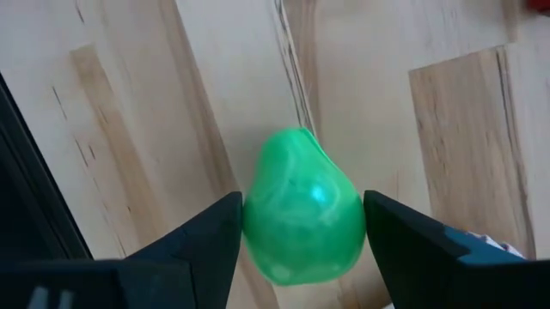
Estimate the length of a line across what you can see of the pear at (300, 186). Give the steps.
Physical size ≈ 5.9 cm
Endpoints: (294, 128), (310, 283)
Size in pixels = sqrt((310 - 294)^2 + (283 - 128)^2) = 156 px
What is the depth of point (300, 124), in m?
0.13
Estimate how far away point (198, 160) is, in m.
0.14
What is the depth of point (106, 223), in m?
0.15
